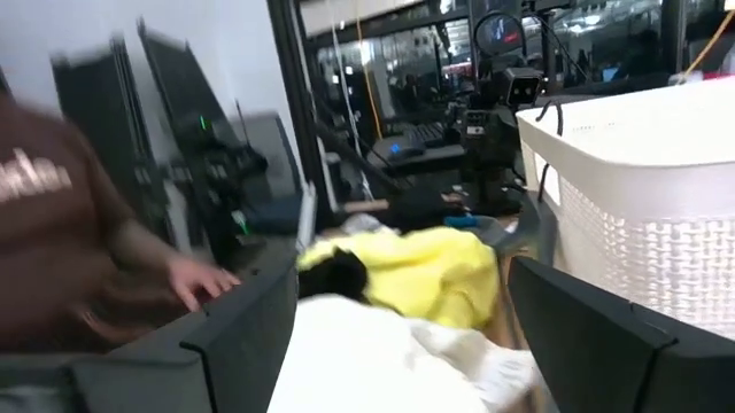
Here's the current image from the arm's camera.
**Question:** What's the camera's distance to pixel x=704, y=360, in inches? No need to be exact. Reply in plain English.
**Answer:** The camera is separated from pixel x=704, y=360 by 2 in.

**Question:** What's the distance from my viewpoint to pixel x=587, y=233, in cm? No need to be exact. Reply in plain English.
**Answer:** From the lens, pixel x=587, y=233 is about 18 cm away.

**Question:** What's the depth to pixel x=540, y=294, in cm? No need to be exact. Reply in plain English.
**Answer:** Relative to the camera, pixel x=540, y=294 sits at a depth of 9 cm.

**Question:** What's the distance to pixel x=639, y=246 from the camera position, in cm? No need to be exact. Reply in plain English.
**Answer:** Seen from the camera, pixel x=639, y=246 lies at a depth of 14 cm.

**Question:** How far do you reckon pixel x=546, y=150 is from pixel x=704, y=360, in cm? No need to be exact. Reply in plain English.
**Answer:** Measured in 3D, the distance from pixel x=546, y=150 to pixel x=704, y=360 is 19 cm.

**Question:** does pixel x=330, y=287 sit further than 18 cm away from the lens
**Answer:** yes

